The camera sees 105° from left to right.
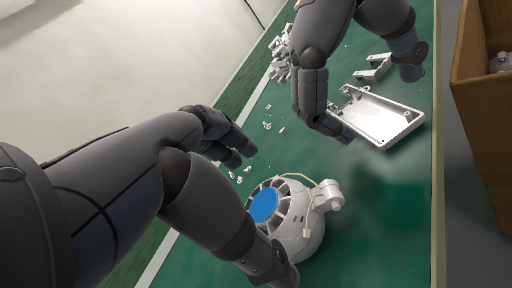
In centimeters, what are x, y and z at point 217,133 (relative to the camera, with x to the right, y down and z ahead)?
(-2.7, -0.7, 13.9)

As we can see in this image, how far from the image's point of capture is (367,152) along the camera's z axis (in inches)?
7.41

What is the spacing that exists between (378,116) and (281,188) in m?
0.129

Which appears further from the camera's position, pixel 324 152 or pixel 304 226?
pixel 324 152

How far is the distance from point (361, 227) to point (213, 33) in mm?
1136

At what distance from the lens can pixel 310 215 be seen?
0.490 feet

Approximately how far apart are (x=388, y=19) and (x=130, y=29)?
970 millimetres

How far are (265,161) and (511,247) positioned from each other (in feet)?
2.625

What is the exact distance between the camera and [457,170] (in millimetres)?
755

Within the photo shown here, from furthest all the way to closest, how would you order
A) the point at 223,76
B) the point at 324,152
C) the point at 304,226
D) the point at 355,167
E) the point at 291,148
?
the point at 223,76 > the point at 291,148 > the point at 324,152 > the point at 355,167 > the point at 304,226

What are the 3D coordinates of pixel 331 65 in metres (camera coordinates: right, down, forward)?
(0.131, -0.137, 0.345)

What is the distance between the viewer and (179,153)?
2.87 inches

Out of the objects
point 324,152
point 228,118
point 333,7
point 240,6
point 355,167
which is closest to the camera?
point 333,7

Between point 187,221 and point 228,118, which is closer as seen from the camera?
point 187,221

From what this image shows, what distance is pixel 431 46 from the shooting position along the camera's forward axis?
213 mm

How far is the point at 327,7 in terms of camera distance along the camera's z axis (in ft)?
0.407

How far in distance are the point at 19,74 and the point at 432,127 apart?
3.206ft

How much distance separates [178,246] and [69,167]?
1.107 ft

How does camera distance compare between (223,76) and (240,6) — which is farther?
(240,6)

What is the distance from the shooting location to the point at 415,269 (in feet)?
0.384

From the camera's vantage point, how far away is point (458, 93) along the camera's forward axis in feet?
1.037

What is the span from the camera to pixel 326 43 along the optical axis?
0.425 feet

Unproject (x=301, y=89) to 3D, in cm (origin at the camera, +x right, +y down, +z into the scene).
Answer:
(3.4, -4.1, 14.8)
